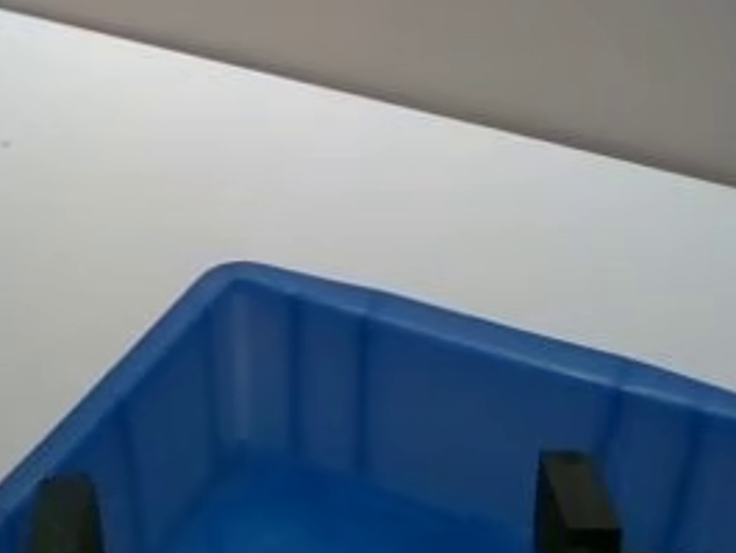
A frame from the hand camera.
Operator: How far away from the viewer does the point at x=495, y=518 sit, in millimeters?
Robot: 342 mm, roughly.
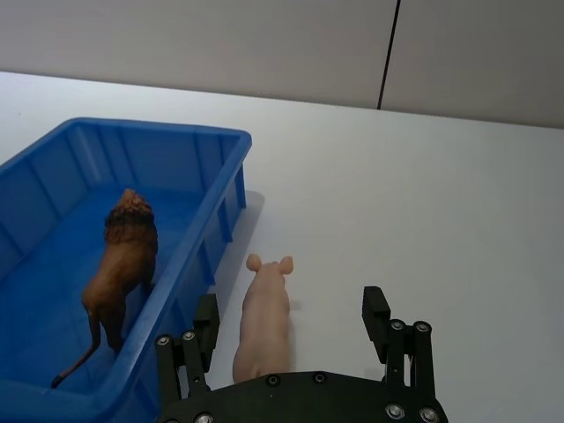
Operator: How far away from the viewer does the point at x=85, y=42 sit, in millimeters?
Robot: 546 mm, roughly.
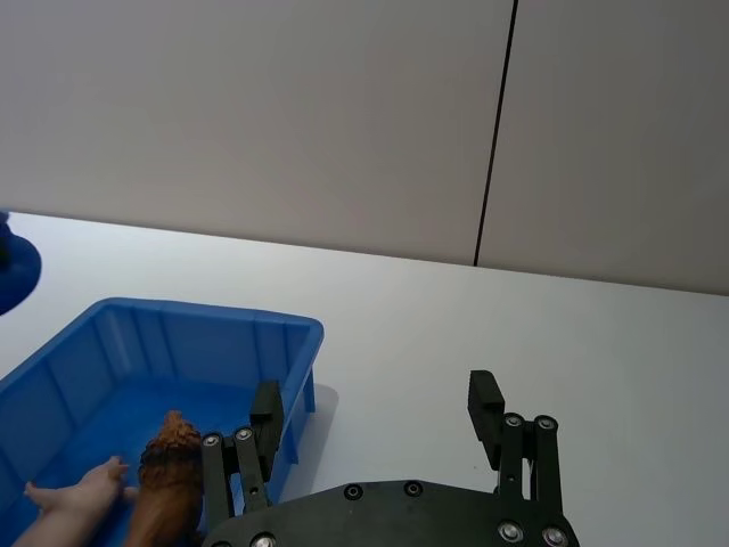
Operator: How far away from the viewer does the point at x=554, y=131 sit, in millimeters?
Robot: 451 mm, roughly.
